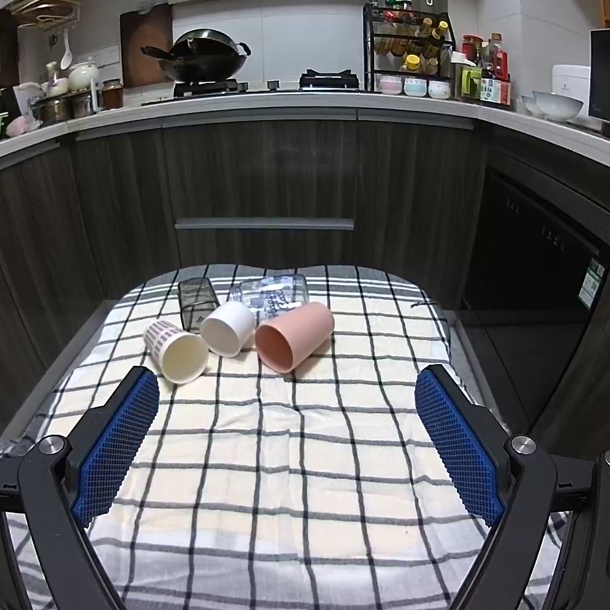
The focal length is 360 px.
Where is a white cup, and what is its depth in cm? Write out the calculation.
Position in the image: (227, 327)
Endpoints: (213, 312), (244, 343)
Apparent size = √((244 − 213)² + (343 − 312)²) = 44 px
Real size ≈ 6.3 cm
Depth = focal length × real size / apparent size = 360 × 6.3 / 44 = 51.5 cm
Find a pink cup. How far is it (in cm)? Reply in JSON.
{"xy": [289, 338], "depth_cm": 45.8}
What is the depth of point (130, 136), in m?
1.034
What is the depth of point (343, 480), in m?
0.336
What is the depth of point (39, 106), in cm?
130.3
